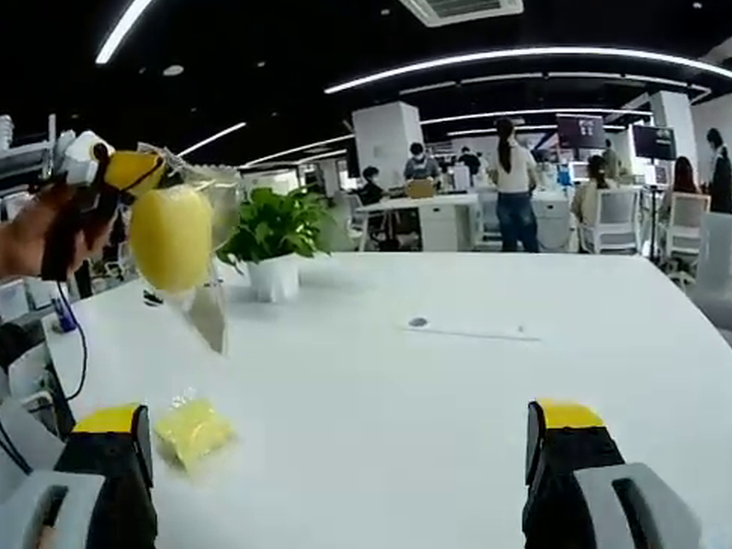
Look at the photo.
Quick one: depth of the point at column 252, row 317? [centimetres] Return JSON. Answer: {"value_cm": 78.3}
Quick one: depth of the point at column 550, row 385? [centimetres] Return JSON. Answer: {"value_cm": 38.7}
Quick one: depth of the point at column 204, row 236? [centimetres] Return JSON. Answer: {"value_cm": 19.1}
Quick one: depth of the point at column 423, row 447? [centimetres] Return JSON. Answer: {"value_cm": 33.4}
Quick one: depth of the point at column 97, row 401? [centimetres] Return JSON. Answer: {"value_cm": 41.5}
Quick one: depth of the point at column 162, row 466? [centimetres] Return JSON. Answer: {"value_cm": 29.7}
